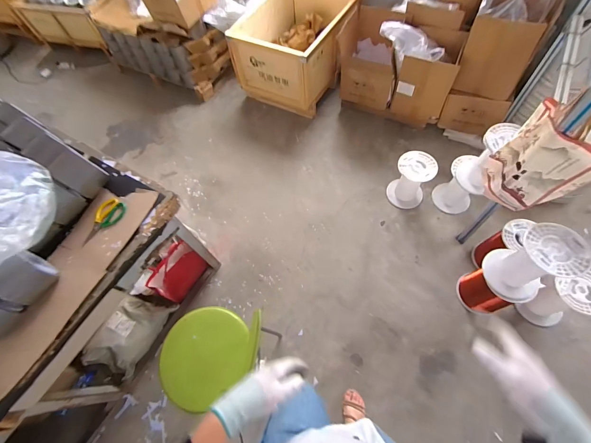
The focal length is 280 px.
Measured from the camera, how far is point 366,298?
155.0 centimetres

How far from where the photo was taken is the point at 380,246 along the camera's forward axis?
5.541 feet

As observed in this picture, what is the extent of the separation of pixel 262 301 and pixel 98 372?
89.3cm

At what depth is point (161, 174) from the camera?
2.07 m

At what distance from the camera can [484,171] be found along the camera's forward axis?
1237mm

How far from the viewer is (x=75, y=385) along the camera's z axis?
54.19 inches

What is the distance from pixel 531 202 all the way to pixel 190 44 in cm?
230.8

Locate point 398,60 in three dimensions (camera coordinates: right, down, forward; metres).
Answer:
(0.662, -1.034, 1.782)

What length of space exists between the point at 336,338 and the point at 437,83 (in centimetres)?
169.8

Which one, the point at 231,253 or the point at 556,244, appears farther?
the point at 231,253

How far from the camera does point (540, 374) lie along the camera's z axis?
0.37 meters

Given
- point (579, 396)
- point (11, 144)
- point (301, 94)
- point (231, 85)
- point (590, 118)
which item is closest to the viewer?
point (590, 118)

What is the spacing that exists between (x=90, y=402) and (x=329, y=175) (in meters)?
1.78

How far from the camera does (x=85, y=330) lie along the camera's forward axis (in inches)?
39.06

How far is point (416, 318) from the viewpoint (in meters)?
1.48

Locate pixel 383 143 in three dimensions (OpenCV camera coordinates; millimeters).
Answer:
(668, -593, 2102)

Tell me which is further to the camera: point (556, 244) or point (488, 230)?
point (488, 230)

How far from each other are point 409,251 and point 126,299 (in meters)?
1.60

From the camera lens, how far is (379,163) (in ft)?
6.51

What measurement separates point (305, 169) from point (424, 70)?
3.220 feet

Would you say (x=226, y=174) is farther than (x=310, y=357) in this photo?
Yes

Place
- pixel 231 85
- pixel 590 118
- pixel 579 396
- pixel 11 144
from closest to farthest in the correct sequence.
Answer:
pixel 590 118, pixel 11 144, pixel 579 396, pixel 231 85

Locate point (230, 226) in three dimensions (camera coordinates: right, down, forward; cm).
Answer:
(-42.5, 3.0, 181.6)
